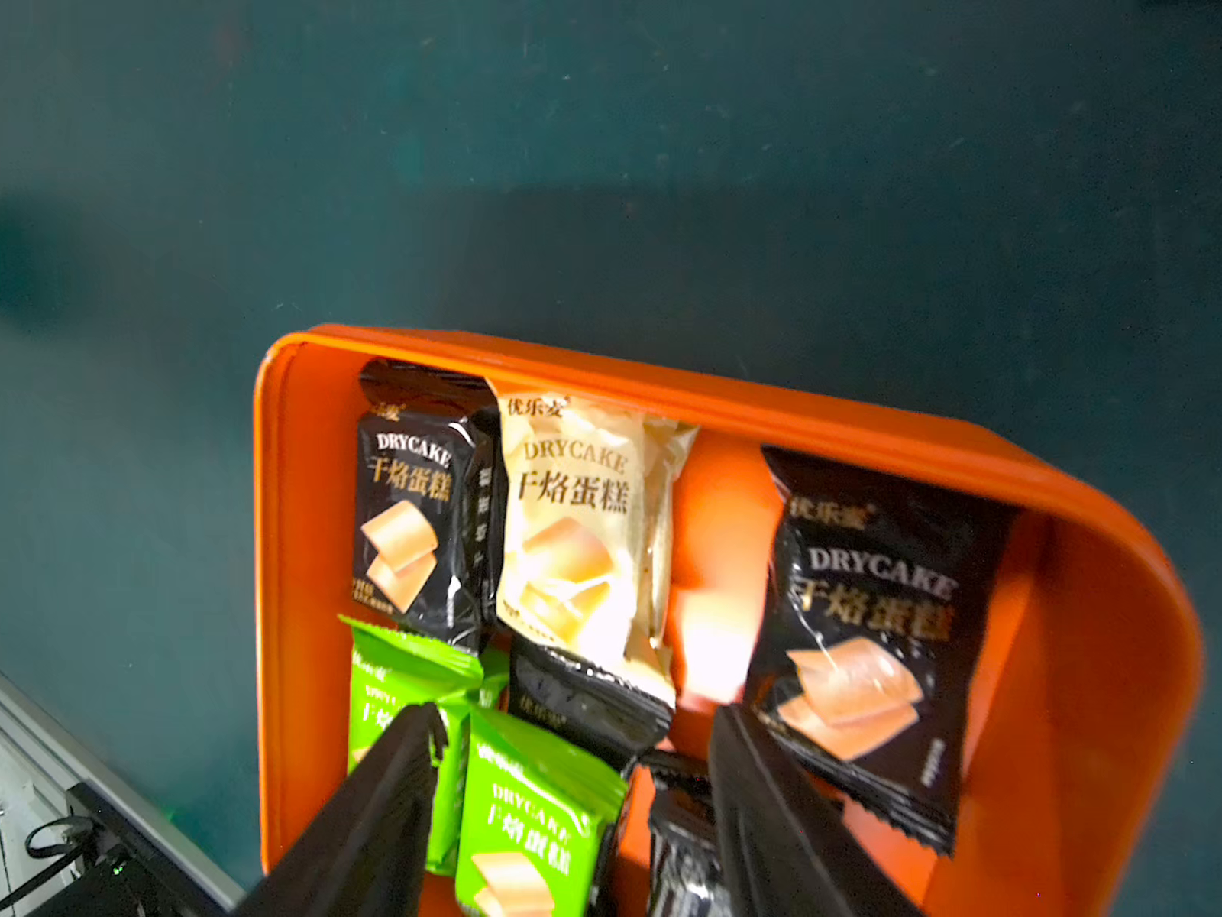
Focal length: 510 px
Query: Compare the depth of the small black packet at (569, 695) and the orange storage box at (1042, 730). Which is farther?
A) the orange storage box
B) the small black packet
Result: B)
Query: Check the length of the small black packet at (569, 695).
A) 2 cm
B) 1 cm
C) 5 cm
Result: C)
